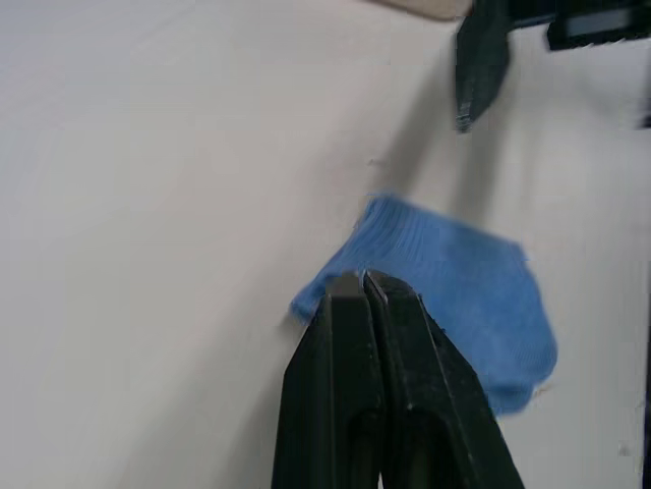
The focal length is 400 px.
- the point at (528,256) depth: 23 centimetres
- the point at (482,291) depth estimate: 19 centimetres
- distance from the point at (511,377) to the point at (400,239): 8 centimetres
